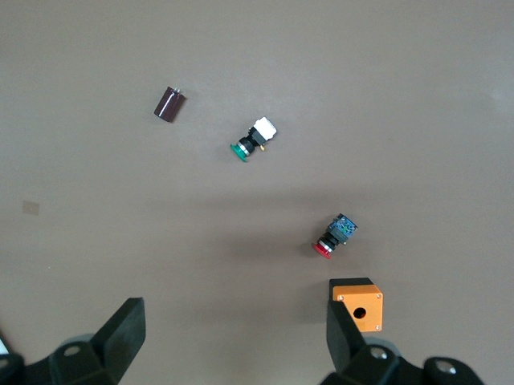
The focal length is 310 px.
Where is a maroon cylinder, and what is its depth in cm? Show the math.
Position in the image: (172, 100)
Endpoints: (162, 118), (178, 89)
Span in the image = sqrt((178 - 162)^2 + (118 - 89)^2) = 33 px
Physical span: about 5.4 cm
Distance = focal length * physical span / span in the image = 310 * 5.4 / 33 = 50.7 cm
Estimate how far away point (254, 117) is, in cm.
53.4
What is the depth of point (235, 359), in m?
0.609
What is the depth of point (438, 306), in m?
0.590
